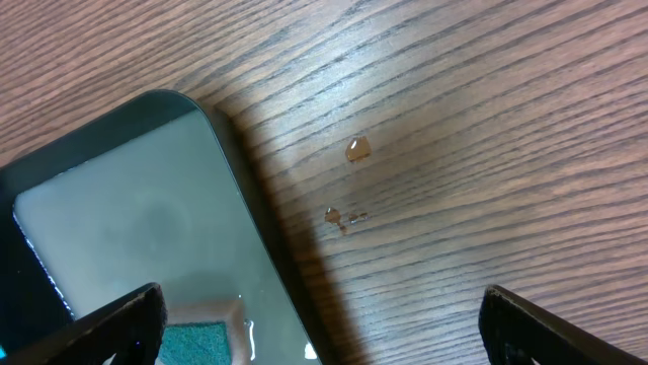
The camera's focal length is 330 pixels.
The range offset of the surface at 475,67 beyond the surface at 147,346 is 0.080 m.
The range offset of the surface at 109,207 beyond the surface at 634,167 is 0.046 m.
The range offset of the surface at 65,69 beyond the surface at 626,176 is 0.030 m.
The camera depth at the surface at 72,226 is 0.219 m.
distance from the surface at 626,176 to the surface at 72,226 is roughly 0.330 m
